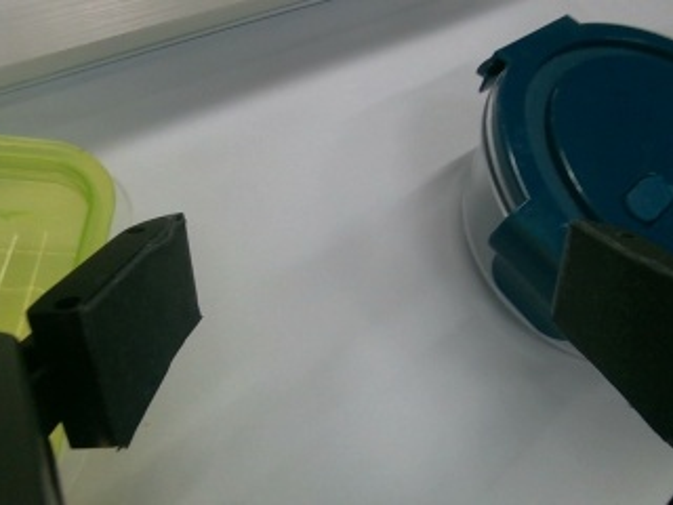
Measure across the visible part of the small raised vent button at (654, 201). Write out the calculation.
Physical size ≈ 1.2 cm
Edges: (638, 185), (663, 210)
Apparent size = √((663 − 638)² + (210 − 185)²) = 35 px
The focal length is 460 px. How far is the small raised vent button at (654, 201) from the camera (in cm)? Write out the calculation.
Depth = focal length × physical size ÷ apparent size = 460 × 1.2 ÷ 35 = 15.8 cm
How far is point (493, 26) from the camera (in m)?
0.294
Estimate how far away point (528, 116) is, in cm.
16.1
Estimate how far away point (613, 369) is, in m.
0.086
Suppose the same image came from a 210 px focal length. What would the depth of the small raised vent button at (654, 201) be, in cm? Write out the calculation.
Depth = focal length × physical size ÷ apparent size = 210 × 1.2 ÷ 35 = 7.2 cm
